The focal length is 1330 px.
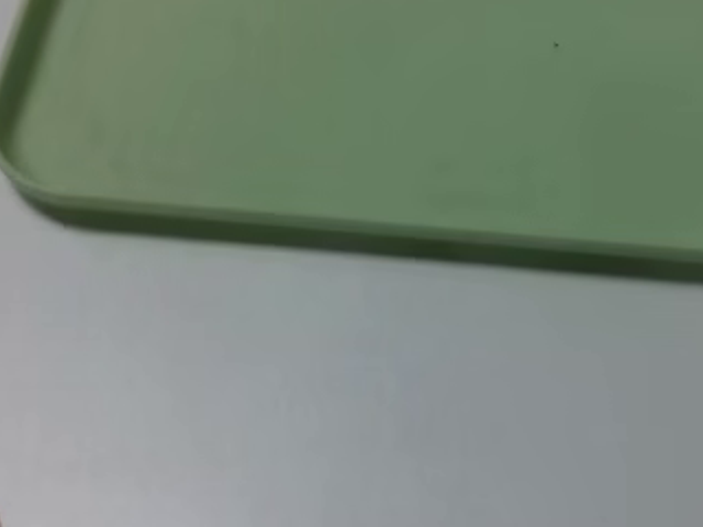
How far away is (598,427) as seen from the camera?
389mm

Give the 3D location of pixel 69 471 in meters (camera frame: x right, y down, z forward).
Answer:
(-0.080, 0.059, 0.393)

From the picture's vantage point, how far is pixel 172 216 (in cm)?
43.3

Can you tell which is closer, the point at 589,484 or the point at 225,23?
the point at 589,484

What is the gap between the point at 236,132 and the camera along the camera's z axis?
450mm

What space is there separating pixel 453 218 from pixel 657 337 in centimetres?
7.5

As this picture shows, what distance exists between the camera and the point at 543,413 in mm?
392

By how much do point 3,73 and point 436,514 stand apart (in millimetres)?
210

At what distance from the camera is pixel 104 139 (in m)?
0.452

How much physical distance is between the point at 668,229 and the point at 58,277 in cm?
19.2

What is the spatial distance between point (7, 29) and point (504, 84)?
175 millimetres

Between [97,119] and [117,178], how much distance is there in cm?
2.6

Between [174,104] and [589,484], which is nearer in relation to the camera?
[589,484]

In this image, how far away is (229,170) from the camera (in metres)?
0.442

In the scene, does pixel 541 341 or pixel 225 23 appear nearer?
pixel 541 341

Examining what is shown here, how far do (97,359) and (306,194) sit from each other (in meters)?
0.083

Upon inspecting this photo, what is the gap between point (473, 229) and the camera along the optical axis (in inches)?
16.62

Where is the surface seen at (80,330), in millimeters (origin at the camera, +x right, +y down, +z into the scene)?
(-82, 20, 418)

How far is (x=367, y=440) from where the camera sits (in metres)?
0.392

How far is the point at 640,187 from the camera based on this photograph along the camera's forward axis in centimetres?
42.9

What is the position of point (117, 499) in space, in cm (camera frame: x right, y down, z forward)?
(-6.5, 6.7, 38.8)
